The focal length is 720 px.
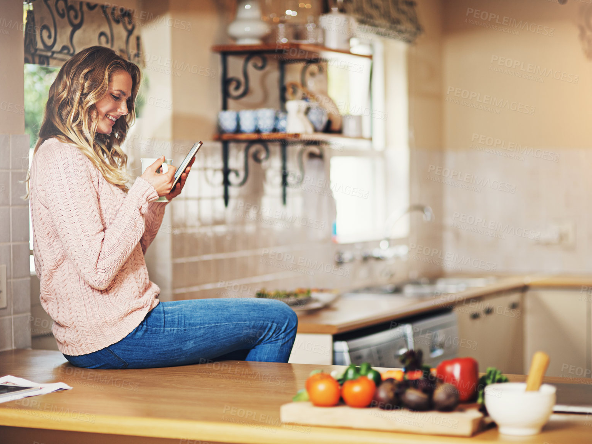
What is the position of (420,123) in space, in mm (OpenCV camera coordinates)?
(744, -589, 4332)

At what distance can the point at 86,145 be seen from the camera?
180 centimetres

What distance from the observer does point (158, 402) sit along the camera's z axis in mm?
1539

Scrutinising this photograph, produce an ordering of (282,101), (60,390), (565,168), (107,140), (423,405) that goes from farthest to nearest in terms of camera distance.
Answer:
1. (565,168)
2. (282,101)
3. (107,140)
4. (60,390)
5. (423,405)

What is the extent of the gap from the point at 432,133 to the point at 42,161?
310 centimetres

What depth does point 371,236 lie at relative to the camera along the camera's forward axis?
4.09 m

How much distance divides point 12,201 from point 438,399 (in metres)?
1.48

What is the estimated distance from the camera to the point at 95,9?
8.52 feet

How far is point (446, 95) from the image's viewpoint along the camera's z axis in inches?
180

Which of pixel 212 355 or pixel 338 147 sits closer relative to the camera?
pixel 212 355

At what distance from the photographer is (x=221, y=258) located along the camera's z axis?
302 centimetres

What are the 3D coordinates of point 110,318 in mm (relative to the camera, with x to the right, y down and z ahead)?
(-453, 235, 1760)

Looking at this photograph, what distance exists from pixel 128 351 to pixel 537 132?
10.6ft

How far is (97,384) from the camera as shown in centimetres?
171

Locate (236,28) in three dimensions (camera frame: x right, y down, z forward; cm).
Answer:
(-24, -79, 294)

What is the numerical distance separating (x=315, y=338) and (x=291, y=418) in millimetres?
1237

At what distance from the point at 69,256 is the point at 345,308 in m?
1.51

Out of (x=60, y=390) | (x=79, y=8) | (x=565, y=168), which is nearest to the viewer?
(x=60, y=390)

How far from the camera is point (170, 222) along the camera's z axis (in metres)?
2.77

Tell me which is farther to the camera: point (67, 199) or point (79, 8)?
point (79, 8)

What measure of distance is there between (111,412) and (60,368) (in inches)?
19.7

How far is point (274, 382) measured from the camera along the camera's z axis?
5.63 feet

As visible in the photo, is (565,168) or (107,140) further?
(565,168)
